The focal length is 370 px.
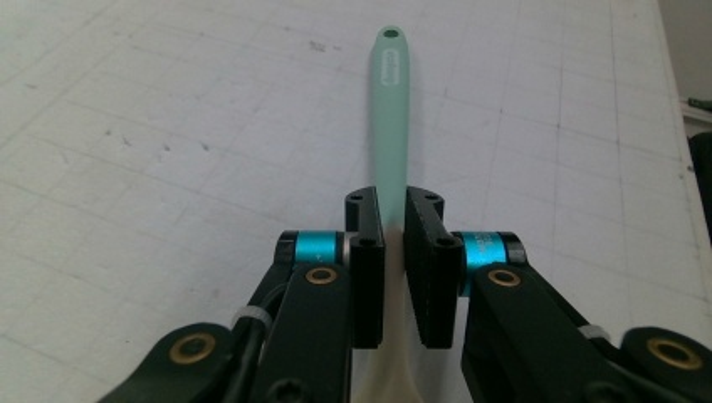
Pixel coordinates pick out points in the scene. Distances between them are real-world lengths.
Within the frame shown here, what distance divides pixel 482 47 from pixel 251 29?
0.11 metres

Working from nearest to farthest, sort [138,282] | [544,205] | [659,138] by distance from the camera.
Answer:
1. [138,282]
2. [544,205]
3. [659,138]

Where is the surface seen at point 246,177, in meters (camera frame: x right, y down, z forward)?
(-0.040, -0.009, 0.131)

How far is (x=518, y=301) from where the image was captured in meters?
0.06

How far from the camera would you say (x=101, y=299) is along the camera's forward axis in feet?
0.35

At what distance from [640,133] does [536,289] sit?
128 mm

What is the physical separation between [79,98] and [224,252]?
0.323ft

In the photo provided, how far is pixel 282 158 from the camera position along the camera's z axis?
0.14 meters

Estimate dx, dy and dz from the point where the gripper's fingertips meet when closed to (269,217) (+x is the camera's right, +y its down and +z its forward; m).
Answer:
(-0.039, -0.002, 0.009)

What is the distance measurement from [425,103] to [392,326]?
10.0 centimetres

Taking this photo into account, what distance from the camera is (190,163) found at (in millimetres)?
133

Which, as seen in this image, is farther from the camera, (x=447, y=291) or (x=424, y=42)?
(x=424, y=42)

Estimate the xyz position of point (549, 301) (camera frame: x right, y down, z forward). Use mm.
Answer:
(33, 17, 62)

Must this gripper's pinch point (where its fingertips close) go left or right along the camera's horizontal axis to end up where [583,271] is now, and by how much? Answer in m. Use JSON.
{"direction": "right", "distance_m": 0.064}

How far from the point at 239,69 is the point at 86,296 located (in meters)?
0.11

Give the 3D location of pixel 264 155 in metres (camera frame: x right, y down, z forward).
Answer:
(-0.034, -0.017, 0.136)

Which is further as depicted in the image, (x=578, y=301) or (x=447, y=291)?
(x=578, y=301)

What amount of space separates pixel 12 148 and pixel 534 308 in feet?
0.58

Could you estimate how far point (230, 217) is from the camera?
0.12 meters

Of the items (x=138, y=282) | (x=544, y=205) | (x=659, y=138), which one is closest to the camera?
(x=138, y=282)

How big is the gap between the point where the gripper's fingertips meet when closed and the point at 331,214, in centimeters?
2.1

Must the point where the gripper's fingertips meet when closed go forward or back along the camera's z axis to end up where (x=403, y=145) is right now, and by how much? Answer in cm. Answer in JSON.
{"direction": "forward", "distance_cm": 1.8}

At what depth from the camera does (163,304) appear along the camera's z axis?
0.345 feet

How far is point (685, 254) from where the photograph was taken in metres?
0.12

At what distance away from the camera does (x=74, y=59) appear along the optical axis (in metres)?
0.16

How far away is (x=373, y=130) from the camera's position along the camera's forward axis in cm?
14.2

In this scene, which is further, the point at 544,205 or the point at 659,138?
the point at 659,138
